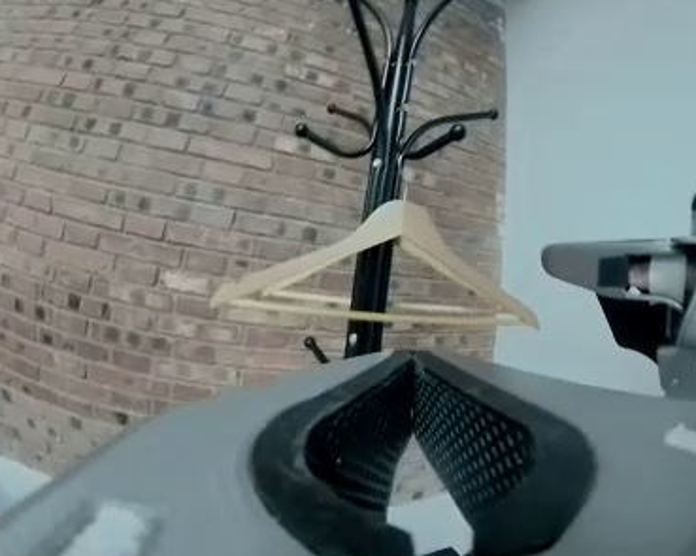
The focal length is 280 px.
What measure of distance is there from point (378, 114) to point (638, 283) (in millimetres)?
356

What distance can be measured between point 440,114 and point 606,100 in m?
0.545

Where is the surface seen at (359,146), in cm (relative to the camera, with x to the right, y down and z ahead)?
(2.4, -38.4, 77.4)

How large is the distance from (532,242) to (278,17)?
1.113 metres

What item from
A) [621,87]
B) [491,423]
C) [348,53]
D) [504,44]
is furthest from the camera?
[504,44]

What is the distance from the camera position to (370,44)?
0.273 metres

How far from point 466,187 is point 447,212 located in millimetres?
123

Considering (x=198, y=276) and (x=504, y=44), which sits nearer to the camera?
(x=198, y=276)

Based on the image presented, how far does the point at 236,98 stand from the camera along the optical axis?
0.680 m

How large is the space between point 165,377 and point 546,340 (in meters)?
1.064

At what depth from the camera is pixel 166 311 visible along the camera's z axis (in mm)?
701

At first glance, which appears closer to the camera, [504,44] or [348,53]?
[348,53]

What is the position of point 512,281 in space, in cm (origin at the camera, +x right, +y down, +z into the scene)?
(56.1, 3.1, 88.7)

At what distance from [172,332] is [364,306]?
584 mm

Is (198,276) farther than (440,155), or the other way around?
(440,155)

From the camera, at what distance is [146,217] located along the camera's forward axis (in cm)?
66.5

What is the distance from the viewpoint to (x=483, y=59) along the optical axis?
0.853 metres

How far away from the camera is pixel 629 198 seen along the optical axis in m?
0.483

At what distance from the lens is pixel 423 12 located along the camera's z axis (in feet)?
2.530

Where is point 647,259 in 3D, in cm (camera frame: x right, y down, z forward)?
(16.8, -0.1, 10.9)

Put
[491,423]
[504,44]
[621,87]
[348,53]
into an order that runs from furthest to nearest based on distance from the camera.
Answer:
[504,44] > [348,53] > [621,87] > [491,423]

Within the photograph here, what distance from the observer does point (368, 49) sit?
0.912 ft

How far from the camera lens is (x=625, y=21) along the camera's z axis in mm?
362
